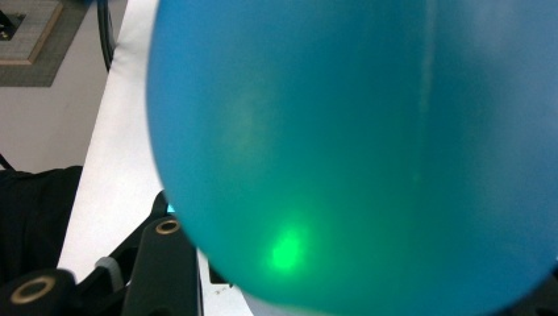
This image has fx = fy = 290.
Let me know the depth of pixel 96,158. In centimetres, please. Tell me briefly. In camera coordinates, pixel 96,158 has a depth of 26.3 centimetres.
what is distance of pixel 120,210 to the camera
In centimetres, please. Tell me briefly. Relative to the camera, pixel 120,210 sits at a depth of 24.0 centimetres.
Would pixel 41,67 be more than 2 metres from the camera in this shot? No.
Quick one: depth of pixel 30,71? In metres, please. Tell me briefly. From the lens, pixel 30,71 is about 1.191 metres away.
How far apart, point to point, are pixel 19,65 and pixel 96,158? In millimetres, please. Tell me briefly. In the real scene, pixel 19,65 and pixel 96,158 are separated by 1384 millimetres, point to point.
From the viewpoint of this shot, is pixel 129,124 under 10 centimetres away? No.
